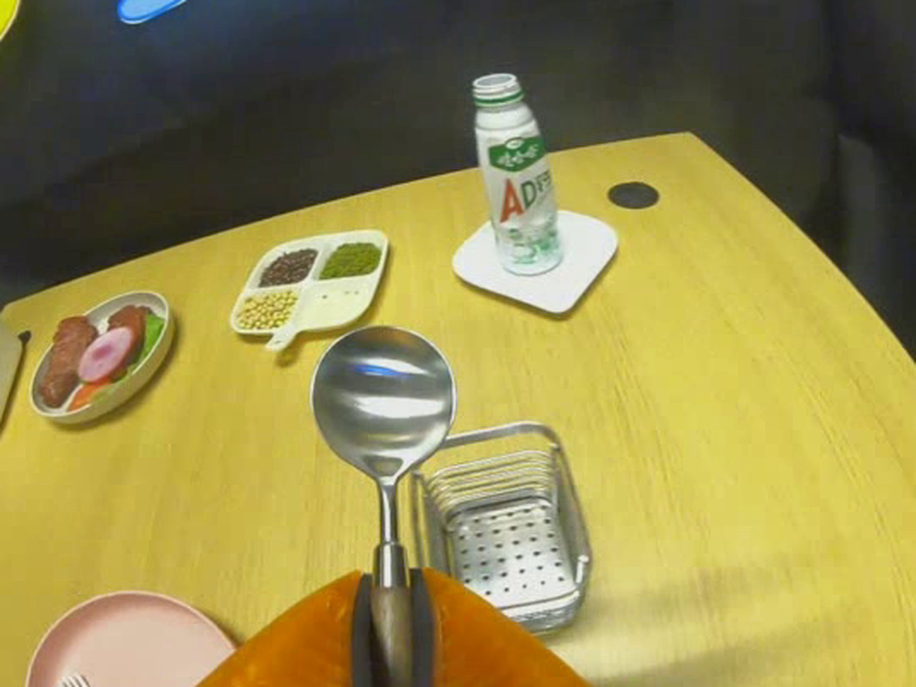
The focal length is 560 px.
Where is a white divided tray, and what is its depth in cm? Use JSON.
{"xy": [309, 288], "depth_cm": 57.3}
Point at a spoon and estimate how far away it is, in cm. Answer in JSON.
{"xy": [384, 403], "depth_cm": 15.4}
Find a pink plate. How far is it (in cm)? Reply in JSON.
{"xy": [117, 660], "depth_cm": 30.2}
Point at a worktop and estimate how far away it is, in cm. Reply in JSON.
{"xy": [793, 437], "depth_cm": 30.0}
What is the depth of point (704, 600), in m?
0.25
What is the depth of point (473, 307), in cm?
49.1
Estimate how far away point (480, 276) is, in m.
0.51
